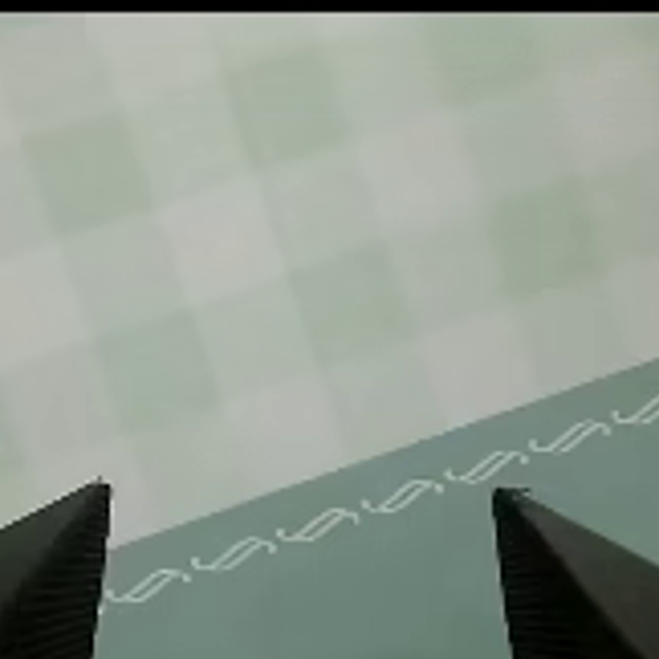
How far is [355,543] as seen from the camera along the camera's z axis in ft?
1.230

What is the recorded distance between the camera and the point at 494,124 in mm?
370

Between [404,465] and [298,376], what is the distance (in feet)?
0.176

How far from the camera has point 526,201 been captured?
373mm

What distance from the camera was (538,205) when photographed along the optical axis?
37.4 centimetres

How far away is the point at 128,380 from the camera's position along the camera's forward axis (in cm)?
36.4

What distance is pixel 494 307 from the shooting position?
0.375 metres

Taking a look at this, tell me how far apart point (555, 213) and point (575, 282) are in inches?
1.09

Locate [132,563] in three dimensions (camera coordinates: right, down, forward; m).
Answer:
(-0.075, 0.089, 0.367)

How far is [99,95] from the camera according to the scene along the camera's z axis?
0.357 m

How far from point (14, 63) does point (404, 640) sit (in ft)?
0.858

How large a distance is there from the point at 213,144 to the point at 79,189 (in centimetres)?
5.2

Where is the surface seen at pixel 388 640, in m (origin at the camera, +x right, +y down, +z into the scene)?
(0.023, 0.122, 0.378)

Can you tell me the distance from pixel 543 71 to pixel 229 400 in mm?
170

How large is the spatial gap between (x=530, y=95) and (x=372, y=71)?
0.198 feet

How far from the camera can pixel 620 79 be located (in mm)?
373

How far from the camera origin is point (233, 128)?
0.361 meters

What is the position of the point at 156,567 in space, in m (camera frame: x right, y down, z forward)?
(-0.066, 0.091, 0.368)
